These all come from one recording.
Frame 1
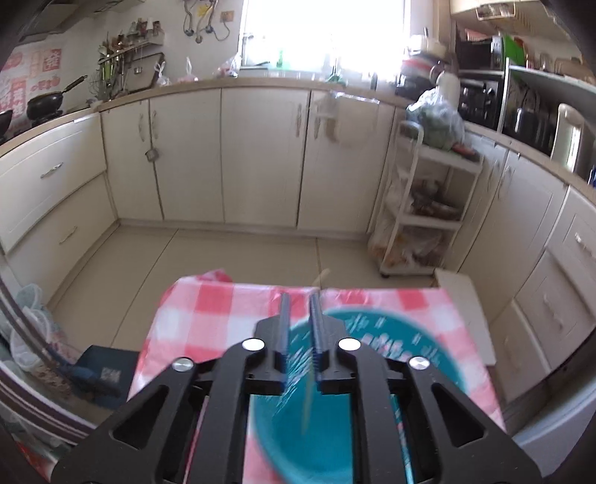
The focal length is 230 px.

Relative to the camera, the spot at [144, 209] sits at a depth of 108.4 cm.
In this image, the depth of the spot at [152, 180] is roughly 97.8 cm.
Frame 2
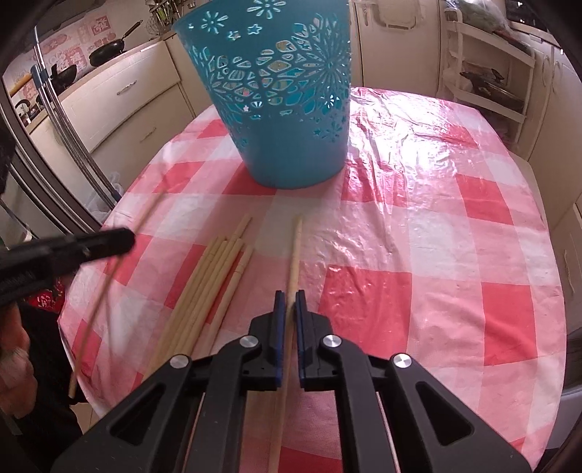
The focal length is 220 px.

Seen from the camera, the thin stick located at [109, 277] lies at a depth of 16.9 cm.
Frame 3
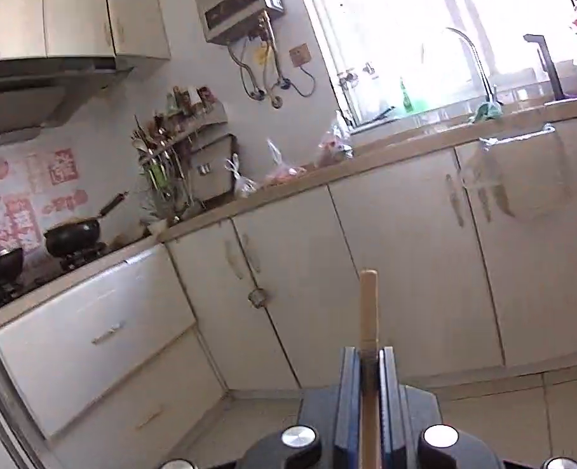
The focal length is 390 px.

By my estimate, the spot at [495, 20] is 124.9 cm from the camera.
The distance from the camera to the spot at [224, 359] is 150.9 cm.
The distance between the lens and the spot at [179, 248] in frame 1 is 106.8 cm.
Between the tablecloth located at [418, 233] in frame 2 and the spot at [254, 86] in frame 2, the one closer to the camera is the spot at [254, 86] in frame 2.
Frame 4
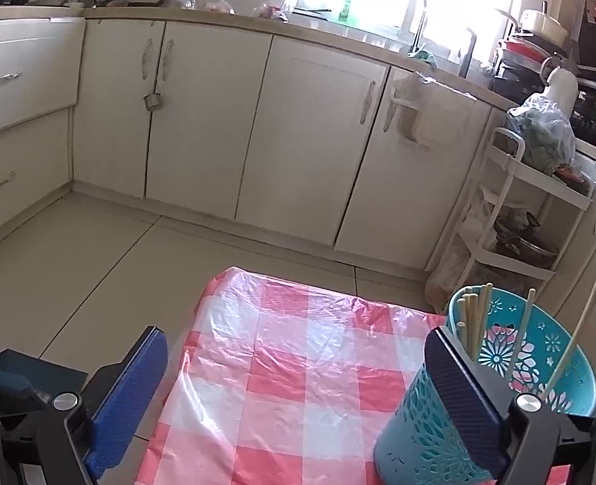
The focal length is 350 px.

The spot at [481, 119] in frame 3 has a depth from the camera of 87.1 cm.
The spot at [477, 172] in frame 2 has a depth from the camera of 15.9 cm.
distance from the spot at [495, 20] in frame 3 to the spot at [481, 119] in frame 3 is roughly 76.9 cm
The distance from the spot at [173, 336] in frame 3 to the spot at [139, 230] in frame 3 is 75.9 cm.
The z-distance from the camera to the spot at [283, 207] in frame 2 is 17.6 cm.
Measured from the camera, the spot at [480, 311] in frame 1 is 52.8 cm away.
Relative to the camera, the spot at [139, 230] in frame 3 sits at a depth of 193.5 cm.
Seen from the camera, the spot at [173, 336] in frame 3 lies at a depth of 138.5 cm.
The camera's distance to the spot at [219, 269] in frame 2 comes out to 15.1 cm.
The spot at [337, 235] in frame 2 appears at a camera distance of 15.2 cm.
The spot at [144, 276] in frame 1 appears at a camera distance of 88.1 cm.
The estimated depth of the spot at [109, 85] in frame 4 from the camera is 100.2 cm.
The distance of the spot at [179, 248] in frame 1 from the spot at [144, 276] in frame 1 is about 24.8 cm.
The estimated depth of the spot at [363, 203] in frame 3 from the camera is 107.0 cm.
